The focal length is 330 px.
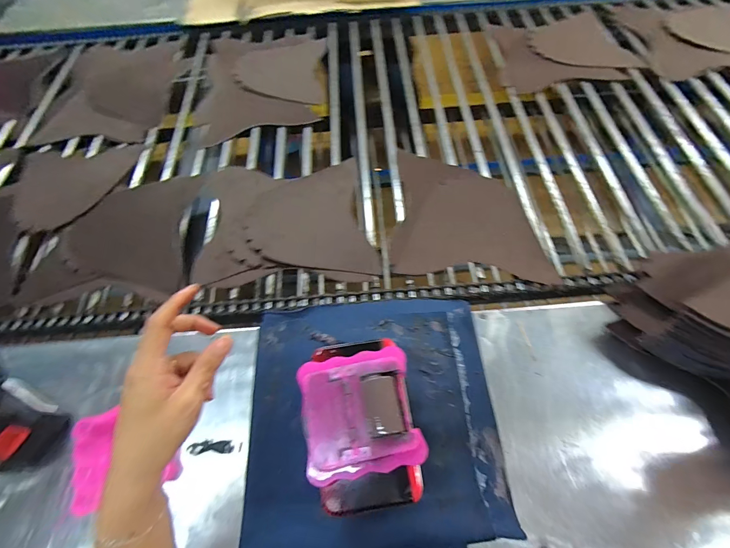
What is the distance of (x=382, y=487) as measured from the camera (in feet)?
1.041

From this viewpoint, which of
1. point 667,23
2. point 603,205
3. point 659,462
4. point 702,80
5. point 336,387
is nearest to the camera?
point 336,387

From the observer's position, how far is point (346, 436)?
303 millimetres

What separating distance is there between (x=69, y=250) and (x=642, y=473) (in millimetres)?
922

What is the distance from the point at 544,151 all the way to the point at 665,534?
0.608 meters

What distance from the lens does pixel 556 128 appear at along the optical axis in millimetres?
682

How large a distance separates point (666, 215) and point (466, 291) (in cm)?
39.0

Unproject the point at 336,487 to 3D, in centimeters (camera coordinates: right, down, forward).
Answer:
(-2.7, 20.0, 31.3)

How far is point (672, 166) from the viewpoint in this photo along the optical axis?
2.064 feet

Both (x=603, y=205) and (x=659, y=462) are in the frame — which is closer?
(x=659, y=462)

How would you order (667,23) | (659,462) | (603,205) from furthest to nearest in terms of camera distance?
(667,23)
(603,205)
(659,462)

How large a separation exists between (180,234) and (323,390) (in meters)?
0.442

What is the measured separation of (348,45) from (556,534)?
1.016 metres

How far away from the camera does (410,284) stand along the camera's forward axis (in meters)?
0.534

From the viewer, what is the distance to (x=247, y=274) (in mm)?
549

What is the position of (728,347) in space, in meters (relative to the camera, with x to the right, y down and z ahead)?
(0.419, 0.085, 0.385)

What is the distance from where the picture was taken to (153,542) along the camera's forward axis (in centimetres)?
26.7

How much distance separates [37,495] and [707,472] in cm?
80.2

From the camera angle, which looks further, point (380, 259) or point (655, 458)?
point (380, 259)

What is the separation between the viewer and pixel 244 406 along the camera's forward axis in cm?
43.9

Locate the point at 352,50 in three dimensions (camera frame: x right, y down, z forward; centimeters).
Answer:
(-3.2, -56.2, 83.8)

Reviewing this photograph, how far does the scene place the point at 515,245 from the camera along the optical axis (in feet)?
1.851

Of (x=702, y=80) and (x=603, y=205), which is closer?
(x=603, y=205)
